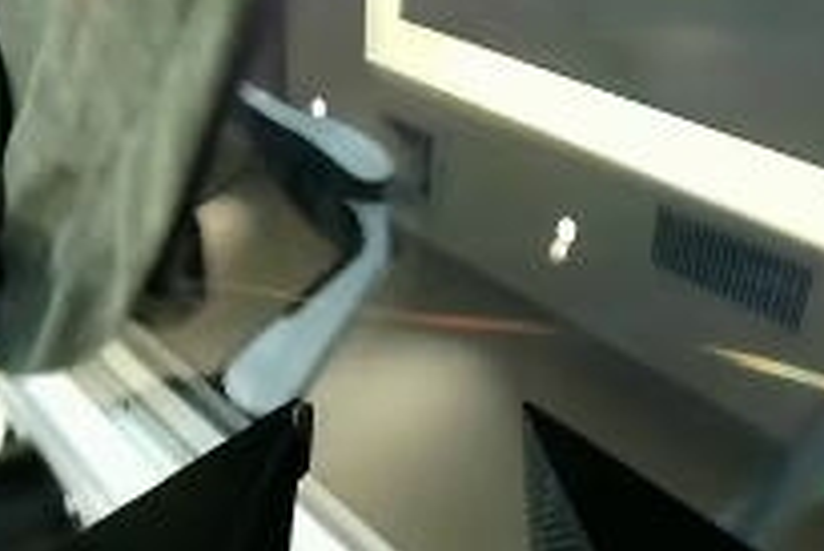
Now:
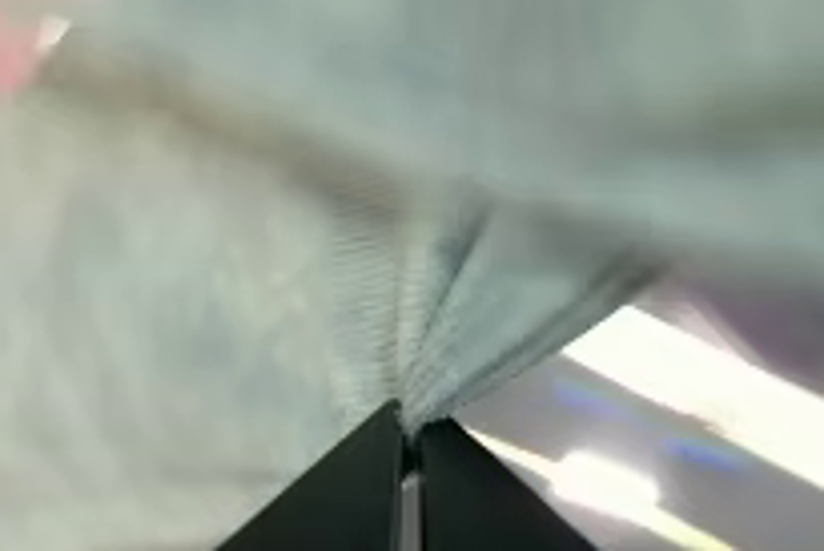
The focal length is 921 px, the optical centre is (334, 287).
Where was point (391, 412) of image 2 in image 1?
on the gripper
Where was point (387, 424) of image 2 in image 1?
on the gripper
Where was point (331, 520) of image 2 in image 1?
on the gripper
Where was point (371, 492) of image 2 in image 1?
on the gripper
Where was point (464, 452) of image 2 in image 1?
on the gripper
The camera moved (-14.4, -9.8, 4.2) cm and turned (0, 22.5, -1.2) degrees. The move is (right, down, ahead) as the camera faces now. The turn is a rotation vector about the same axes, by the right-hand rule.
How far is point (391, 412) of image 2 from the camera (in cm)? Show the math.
In image 1: it moves with the camera, so can't triangulate
Depth by eye ≈ 15.8 cm
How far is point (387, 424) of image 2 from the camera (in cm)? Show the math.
In image 1: it moves with the camera, so can't triangulate
Depth by eye ≈ 15.2 cm
